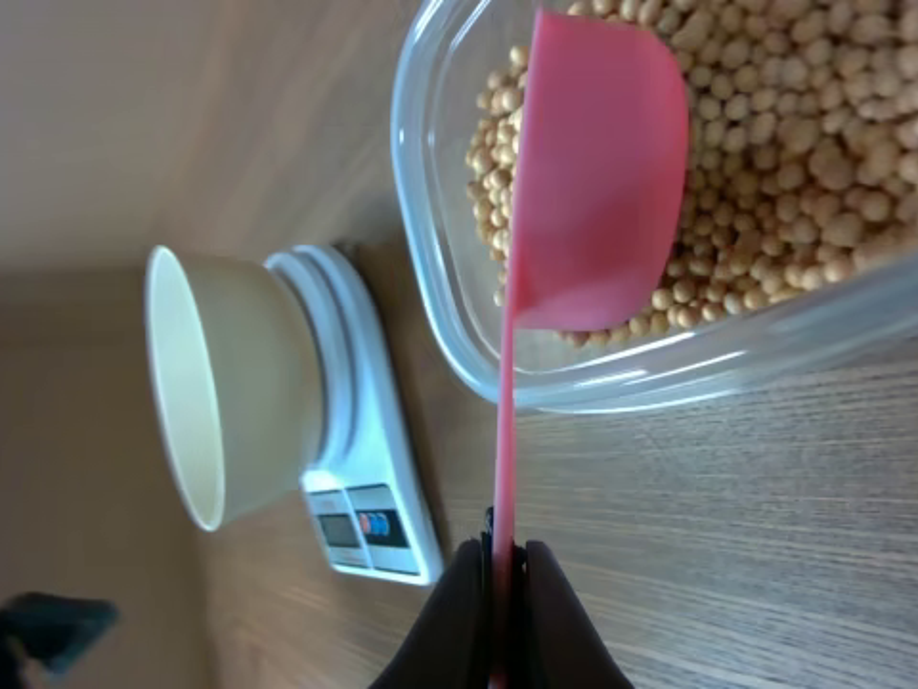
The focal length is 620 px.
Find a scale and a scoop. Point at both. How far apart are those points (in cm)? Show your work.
Scale: at (362, 490), depth ~ 37.6 cm
Scoop: at (603, 117), depth ~ 11.8 cm
Difference in the image plane ~ 16.9 cm
Depth difference = 37.6 - 11.8 = 25.8 cm
Distance = sqrt(difference in the image plane**2 + depth difference**2) = sqrt(16.9**2 + 25.8**2) = 30.8 cm
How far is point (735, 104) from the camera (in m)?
0.150
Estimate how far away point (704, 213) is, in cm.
16.1
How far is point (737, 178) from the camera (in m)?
0.153
